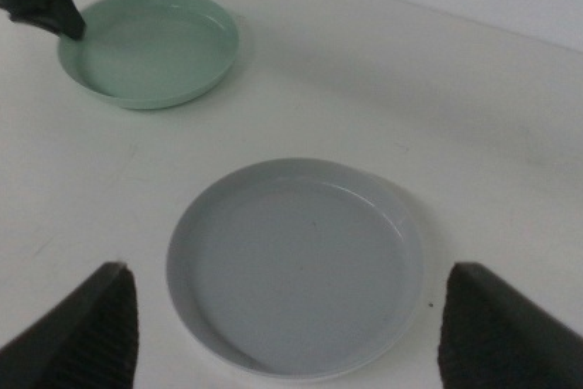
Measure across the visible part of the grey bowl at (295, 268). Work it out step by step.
Real size ≈ 18.3 cm
Edges: (170, 243), (422, 293)
Size in the image = √((422 - 170)² + (293 - 243)²) = 257 px
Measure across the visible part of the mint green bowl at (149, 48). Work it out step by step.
Real size ≈ 18.7 cm
Edges: (57, 49), (238, 49)
Size in the image = 238 - 57 = 181 px
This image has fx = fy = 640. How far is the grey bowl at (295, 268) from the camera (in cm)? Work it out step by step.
Depth = focal length · real size / size in the image = 640 · 18.3 / 257 = 45.6 cm
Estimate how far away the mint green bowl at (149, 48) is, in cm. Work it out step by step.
Depth = focal length · real size / size in the image = 640 · 18.7 / 181 = 66.1 cm
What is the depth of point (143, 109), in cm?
62.1
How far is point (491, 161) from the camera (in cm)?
53.8
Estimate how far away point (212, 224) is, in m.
0.502
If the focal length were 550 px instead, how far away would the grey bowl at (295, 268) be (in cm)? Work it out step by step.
Depth = focal length · real size / size in the image = 550 · 18.3 / 257 = 39.2 cm
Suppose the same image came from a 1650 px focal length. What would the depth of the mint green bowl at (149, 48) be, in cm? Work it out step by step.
Depth = focal length · real size / size in the image = 1650 · 18.7 / 181 = 170.5 cm
